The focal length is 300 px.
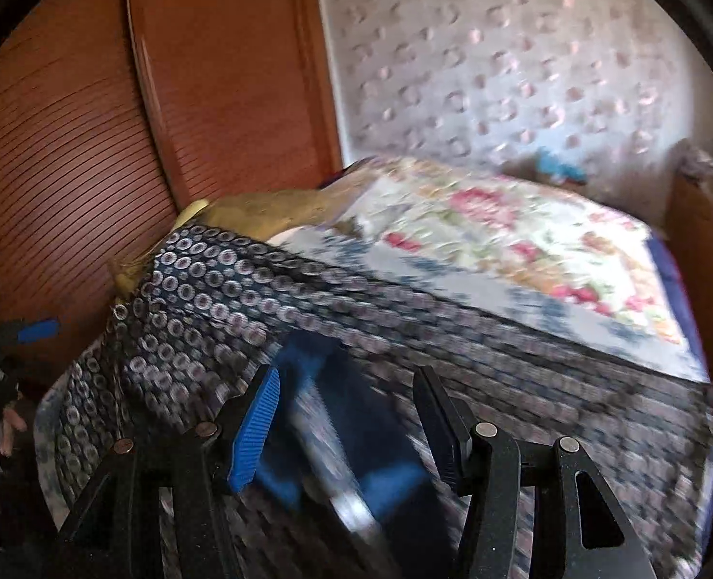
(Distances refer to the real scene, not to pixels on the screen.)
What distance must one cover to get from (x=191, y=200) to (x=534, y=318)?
745 millimetres

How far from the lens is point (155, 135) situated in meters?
0.511

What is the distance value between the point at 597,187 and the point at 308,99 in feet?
5.617

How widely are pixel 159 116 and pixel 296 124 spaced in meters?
0.495

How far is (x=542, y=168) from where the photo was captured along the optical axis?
151.7cm

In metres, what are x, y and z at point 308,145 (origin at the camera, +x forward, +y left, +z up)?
(0.983, 0.164, 0.509)

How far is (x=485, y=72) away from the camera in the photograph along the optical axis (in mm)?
1337

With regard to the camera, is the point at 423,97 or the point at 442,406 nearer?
the point at 442,406

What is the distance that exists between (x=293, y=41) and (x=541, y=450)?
1114mm

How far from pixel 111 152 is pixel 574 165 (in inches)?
83.41

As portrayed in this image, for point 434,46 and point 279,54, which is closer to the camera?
point 279,54

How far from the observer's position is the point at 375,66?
1.634 metres

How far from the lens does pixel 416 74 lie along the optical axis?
1554 millimetres

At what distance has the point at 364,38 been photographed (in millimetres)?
1514

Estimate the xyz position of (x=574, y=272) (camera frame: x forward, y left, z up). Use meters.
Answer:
(0.815, -0.717, 0.063)

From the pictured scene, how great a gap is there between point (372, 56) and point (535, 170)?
128.4cm

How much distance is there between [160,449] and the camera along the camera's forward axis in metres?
0.062

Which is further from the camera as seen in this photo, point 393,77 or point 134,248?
point 393,77

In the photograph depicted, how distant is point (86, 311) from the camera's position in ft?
1.580

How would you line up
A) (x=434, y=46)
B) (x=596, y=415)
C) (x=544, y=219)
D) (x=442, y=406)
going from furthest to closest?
(x=434, y=46) > (x=544, y=219) > (x=596, y=415) > (x=442, y=406)

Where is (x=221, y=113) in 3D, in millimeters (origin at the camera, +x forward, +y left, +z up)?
(638, 345, 460)

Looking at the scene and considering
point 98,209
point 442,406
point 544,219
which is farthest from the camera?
point 544,219

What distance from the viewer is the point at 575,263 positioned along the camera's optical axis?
84.9 centimetres
